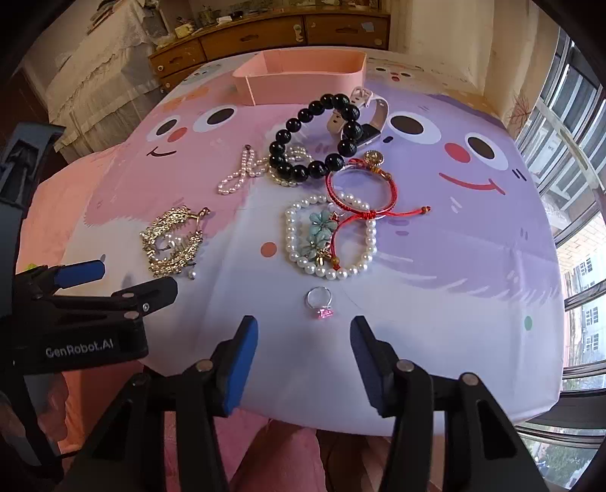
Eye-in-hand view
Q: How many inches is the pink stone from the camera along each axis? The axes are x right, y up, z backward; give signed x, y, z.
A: (0.5, -1.1, -6.1)
